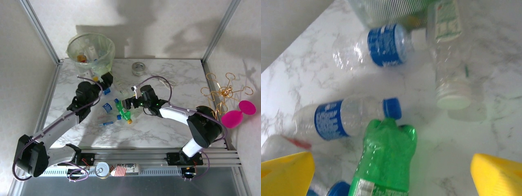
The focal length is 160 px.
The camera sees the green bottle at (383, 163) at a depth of 15.6 cm.
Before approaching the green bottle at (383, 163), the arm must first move 0.9 cm left and 5.1 cm down.
